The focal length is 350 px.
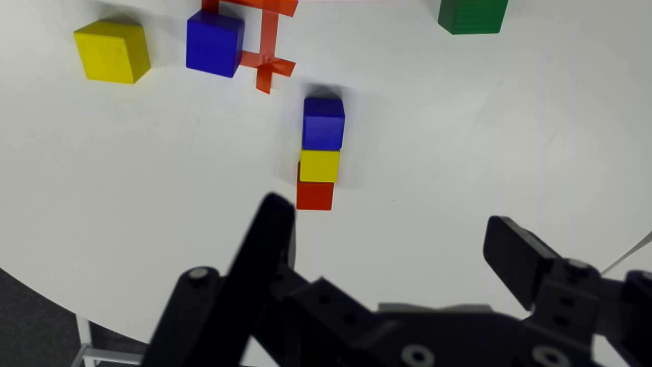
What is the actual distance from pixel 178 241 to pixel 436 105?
1.524ft

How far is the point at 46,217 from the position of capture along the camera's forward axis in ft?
1.831

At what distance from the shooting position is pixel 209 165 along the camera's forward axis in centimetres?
50.4

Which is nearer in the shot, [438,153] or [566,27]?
[566,27]

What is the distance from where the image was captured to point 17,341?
82.31 inches

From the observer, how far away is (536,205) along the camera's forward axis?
56.9 centimetres

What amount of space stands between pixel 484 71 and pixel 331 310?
0.434m

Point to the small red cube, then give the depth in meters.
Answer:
(315,196), 0.481 meters

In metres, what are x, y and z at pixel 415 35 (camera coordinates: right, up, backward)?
(0.110, 0.171, -0.403)

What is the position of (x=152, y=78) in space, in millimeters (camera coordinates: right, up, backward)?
(-205, 128, -425)

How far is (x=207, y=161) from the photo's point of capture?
499 mm

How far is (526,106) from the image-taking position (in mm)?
462

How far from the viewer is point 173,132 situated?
0.470 meters

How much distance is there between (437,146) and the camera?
0.497m

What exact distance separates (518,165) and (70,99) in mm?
621

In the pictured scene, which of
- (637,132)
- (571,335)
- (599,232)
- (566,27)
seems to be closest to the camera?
(571,335)

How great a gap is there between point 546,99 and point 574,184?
0.573 feet

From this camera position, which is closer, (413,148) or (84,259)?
(413,148)
